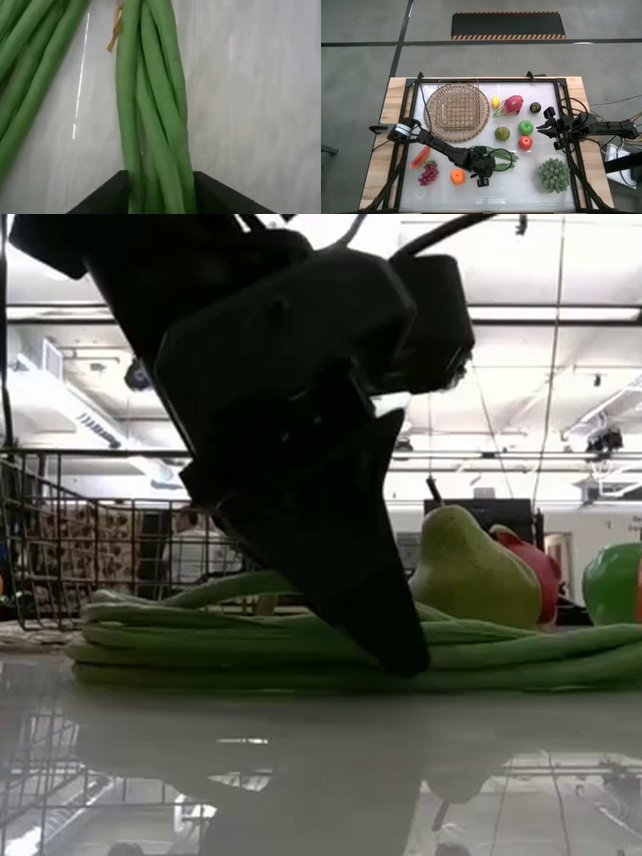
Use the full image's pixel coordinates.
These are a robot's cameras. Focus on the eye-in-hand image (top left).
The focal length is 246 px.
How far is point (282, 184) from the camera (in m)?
0.122
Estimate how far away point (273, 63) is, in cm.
13.2
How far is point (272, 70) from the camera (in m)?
0.132
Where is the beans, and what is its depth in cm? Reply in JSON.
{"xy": [159, 198], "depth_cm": 10.5}
